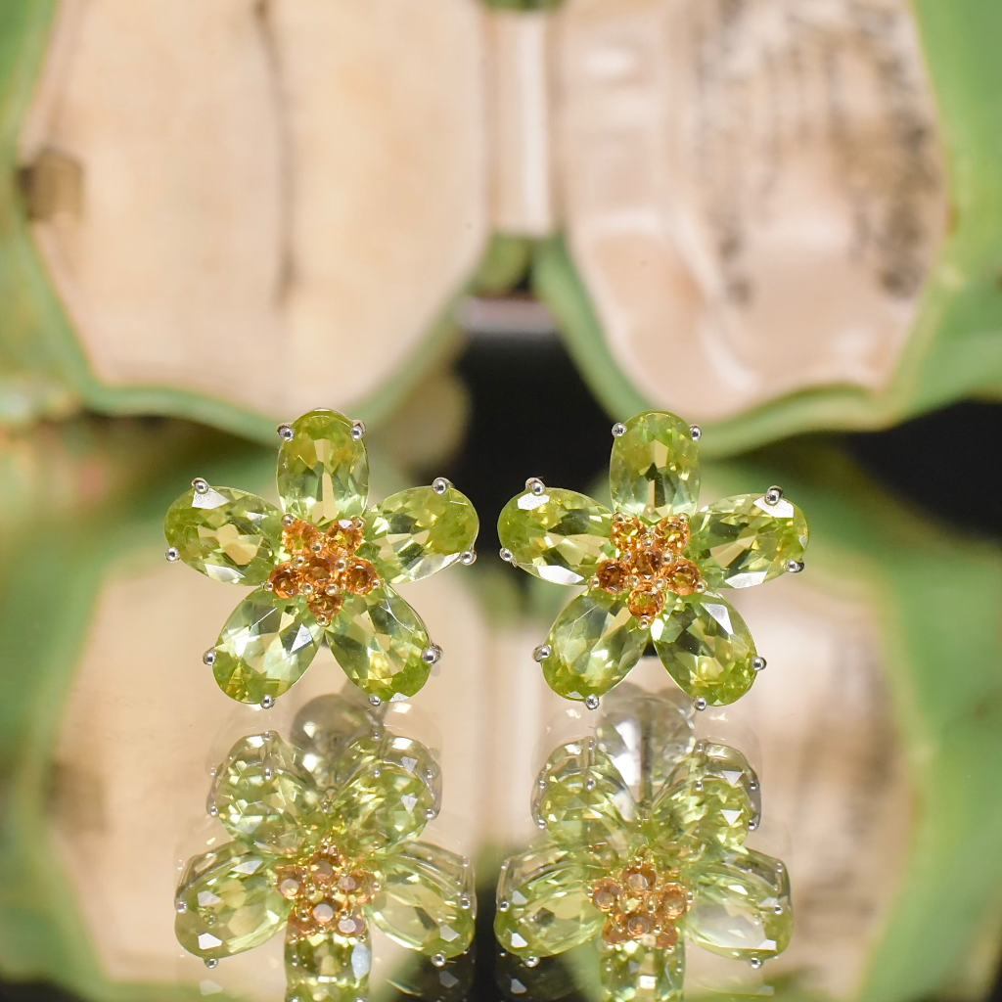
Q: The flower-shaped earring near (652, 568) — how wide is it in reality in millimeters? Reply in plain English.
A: The flower-shaped earring near (652, 568) has a width of 21 millimeters.
